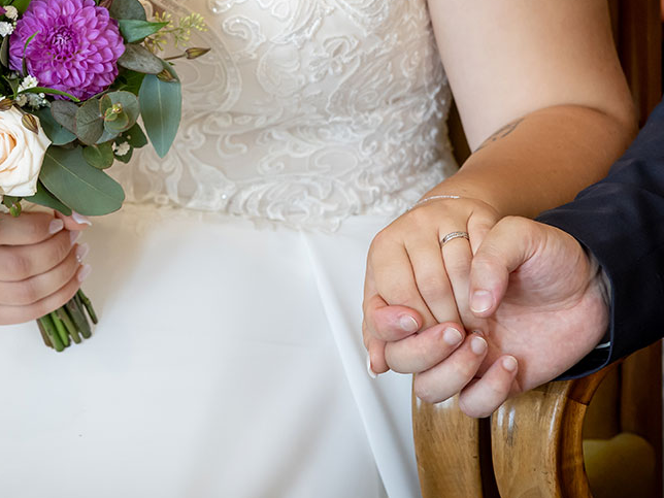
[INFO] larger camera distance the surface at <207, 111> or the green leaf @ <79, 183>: the surface at <207, 111>
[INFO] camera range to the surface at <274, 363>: 1.173 metres
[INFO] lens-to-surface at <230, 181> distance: 1.295 metres
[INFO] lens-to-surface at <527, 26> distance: 1.169 metres
